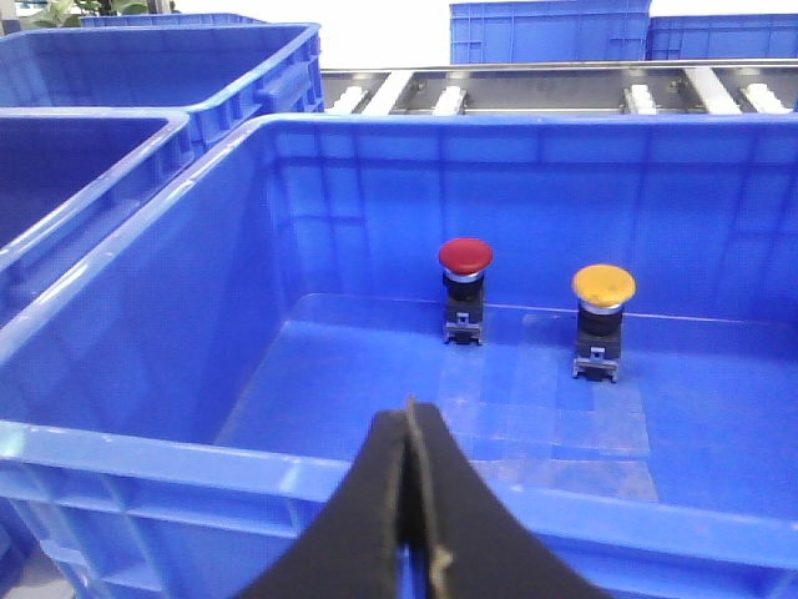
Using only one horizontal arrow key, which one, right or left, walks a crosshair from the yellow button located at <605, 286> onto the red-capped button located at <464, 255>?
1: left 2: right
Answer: 1
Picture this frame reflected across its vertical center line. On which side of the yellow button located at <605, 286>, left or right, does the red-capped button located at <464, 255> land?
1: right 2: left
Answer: 1
